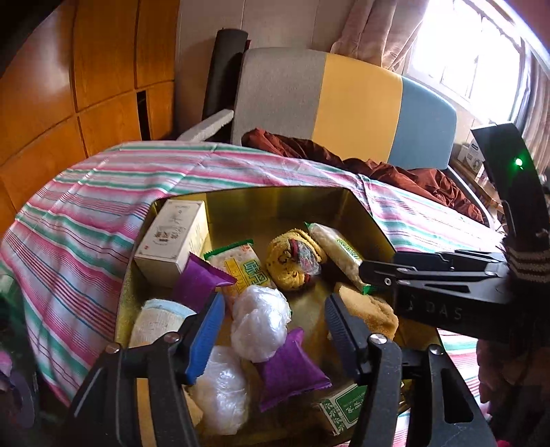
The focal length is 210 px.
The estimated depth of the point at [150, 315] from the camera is fifteen centimetres.
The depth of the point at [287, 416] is fourteen centimetres.
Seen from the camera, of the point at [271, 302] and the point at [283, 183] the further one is the point at [283, 183].
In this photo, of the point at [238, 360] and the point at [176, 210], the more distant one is the point at [176, 210].
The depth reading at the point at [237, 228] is twenty-nine centimetres.
